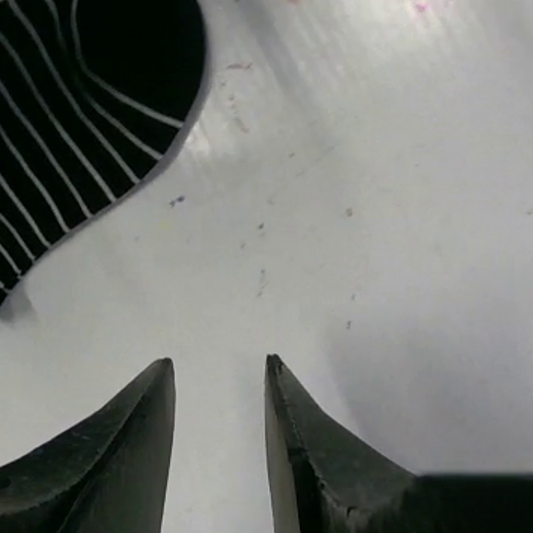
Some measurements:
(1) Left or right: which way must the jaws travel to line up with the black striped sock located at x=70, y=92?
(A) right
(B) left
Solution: (B)
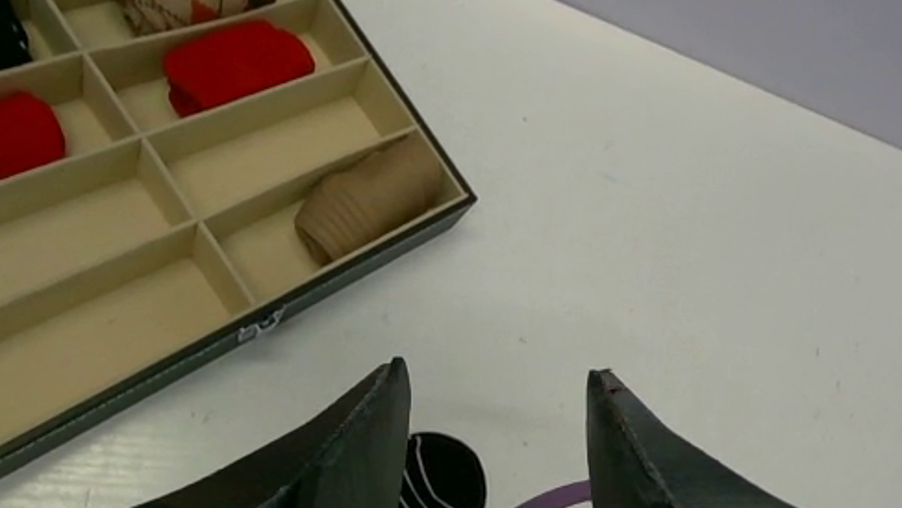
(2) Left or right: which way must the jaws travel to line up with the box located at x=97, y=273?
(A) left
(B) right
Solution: (A)
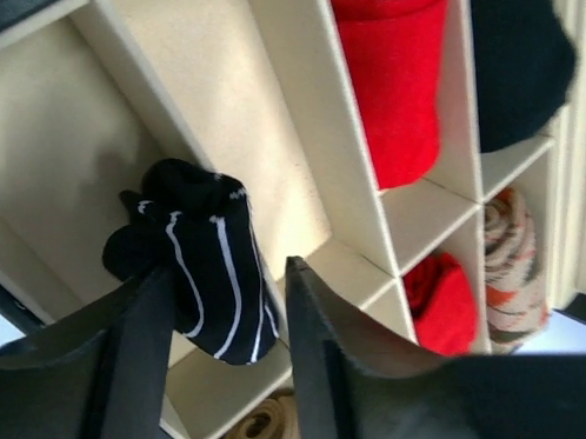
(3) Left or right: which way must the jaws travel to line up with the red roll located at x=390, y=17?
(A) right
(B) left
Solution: (A)
